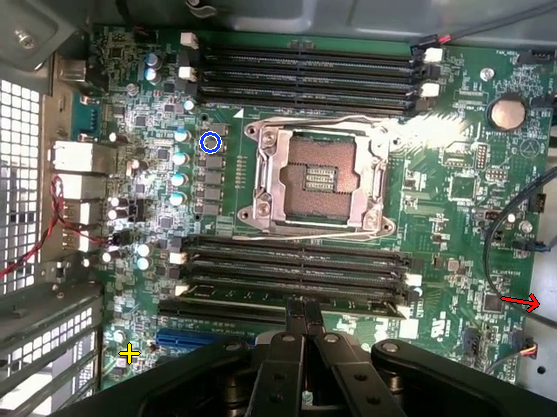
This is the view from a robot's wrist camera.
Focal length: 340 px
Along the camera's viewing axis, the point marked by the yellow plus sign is 24 centimeters out.
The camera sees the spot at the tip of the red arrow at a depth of 22 centimeters.
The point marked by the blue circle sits 22 centimeters from the camera.
